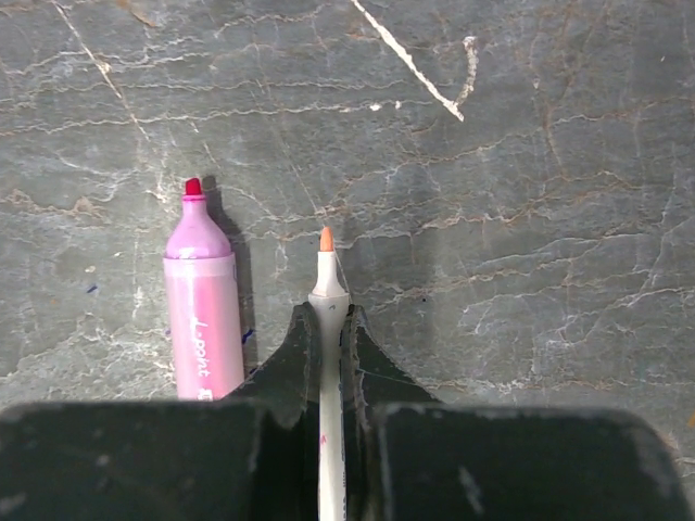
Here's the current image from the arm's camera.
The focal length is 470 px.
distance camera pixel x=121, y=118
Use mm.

154

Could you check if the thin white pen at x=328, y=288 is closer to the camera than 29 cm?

yes

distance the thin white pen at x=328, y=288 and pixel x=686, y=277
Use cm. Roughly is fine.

12

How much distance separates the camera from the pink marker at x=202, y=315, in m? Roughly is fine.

0.15

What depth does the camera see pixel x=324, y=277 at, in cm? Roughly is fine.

14

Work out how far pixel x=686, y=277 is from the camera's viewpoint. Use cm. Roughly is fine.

16

